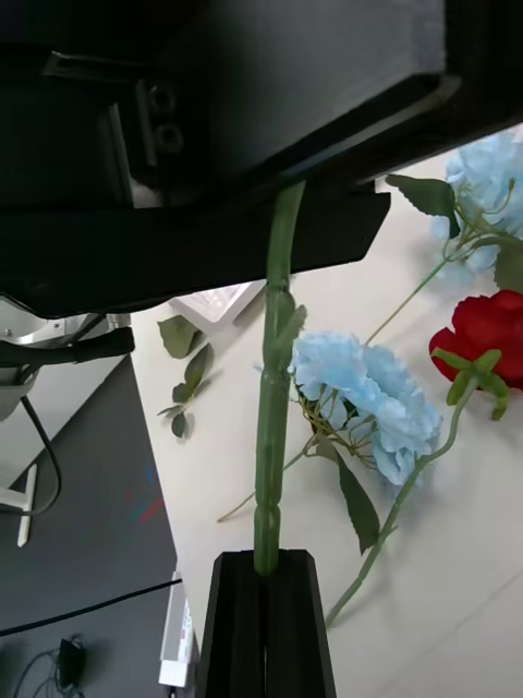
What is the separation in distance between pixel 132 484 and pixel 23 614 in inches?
36.07

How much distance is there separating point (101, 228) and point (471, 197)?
1.217 ft

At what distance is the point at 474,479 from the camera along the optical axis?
0.333 m

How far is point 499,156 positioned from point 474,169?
0.068 ft

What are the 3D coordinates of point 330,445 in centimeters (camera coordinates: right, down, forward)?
(6.1, 7.8, 35.2)

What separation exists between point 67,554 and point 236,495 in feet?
6.846

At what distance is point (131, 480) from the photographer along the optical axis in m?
2.090

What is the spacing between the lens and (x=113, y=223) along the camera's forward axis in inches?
3.53

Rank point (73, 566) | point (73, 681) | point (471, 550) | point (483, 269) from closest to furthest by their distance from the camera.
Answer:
point (471, 550)
point (483, 269)
point (73, 681)
point (73, 566)

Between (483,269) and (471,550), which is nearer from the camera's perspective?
(471,550)

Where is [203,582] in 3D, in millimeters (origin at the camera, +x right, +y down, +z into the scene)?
(-59, 258, 473)

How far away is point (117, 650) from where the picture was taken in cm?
156.6

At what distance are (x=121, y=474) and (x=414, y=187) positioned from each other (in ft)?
6.898

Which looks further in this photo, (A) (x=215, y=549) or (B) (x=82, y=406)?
(B) (x=82, y=406)

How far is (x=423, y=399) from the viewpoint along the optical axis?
36.4cm

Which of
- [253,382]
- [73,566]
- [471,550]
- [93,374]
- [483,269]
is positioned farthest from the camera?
[93,374]

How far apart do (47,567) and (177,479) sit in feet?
6.977

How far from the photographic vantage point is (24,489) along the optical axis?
2838 mm

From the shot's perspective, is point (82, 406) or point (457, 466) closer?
point (457, 466)

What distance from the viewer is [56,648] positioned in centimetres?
180.0

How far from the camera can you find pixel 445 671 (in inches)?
11.34

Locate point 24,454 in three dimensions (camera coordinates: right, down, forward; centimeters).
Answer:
(-155.9, 69.9, 286.4)

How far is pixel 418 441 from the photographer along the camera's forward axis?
0.336m
